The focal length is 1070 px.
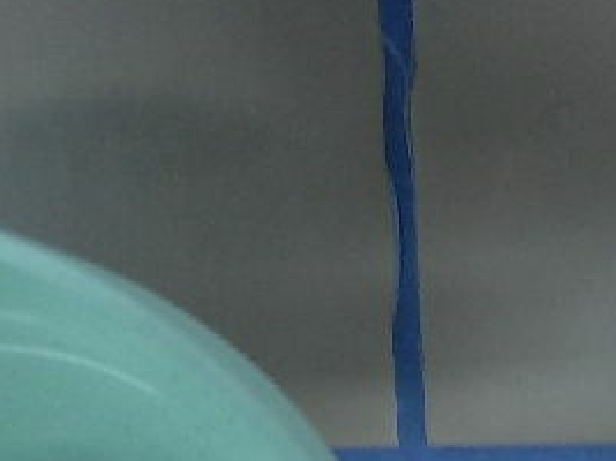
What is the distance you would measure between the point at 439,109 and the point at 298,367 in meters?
0.097

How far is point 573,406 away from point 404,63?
0.124m

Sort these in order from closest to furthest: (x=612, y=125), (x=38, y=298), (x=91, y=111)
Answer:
(x=38, y=298), (x=612, y=125), (x=91, y=111)

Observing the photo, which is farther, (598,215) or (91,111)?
(91,111)

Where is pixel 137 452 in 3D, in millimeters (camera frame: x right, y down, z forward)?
(-33, 43, 202)

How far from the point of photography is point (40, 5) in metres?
0.365

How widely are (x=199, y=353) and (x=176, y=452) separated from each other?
22 millimetres

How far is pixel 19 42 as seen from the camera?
36.8cm

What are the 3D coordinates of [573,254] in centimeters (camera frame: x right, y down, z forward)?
(8.5, 0.8, 34.3)

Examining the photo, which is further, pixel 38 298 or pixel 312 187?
pixel 312 187

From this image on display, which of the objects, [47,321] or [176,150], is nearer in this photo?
[47,321]

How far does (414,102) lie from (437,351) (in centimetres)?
8.2

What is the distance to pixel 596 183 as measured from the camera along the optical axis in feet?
1.117

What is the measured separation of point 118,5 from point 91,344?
0.633ft

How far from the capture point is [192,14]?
0.357m

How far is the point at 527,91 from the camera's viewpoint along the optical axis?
34.2 centimetres

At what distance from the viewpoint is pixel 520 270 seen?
0.346m

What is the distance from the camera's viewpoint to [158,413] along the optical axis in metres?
0.199

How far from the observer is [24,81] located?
0.368 m

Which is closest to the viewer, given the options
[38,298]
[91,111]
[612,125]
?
[38,298]

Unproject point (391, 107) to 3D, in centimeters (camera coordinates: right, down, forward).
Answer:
(2.7, -4.0, 34.9)

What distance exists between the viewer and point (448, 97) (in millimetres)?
346

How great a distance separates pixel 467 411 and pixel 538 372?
0.027 m
